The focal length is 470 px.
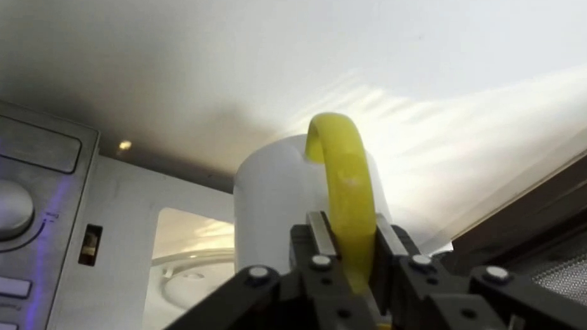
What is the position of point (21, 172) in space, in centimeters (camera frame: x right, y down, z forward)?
(-14.8, 0.4, 24.6)

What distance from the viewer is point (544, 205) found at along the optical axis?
365 millimetres

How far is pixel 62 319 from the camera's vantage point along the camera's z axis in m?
0.243

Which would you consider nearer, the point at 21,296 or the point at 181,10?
the point at 21,296

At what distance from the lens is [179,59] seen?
0.271m

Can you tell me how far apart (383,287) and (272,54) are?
0.546 feet

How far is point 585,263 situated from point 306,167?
0.261 m

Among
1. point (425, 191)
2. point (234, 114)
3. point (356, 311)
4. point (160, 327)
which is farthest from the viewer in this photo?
point (160, 327)

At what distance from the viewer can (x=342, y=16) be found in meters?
0.250

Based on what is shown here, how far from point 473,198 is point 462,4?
211mm

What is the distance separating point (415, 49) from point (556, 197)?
0.177m

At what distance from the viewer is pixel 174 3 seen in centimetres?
24.0

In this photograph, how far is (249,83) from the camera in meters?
0.287

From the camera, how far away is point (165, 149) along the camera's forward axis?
337 millimetres

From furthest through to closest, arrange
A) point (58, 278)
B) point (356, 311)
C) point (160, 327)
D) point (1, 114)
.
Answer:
point (160, 327) > point (1, 114) > point (58, 278) > point (356, 311)

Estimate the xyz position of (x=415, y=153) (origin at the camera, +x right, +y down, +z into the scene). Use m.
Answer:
(0.091, -0.008, 0.354)

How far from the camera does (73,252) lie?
0.872 ft

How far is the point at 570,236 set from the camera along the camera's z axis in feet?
1.167

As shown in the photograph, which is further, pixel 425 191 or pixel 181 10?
pixel 425 191

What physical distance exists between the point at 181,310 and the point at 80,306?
249 millimetres

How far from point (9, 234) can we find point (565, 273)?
375 millimetres

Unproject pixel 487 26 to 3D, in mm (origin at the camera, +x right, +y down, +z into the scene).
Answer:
(104, -74, 260)

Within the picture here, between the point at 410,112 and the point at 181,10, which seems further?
the point at 410,112
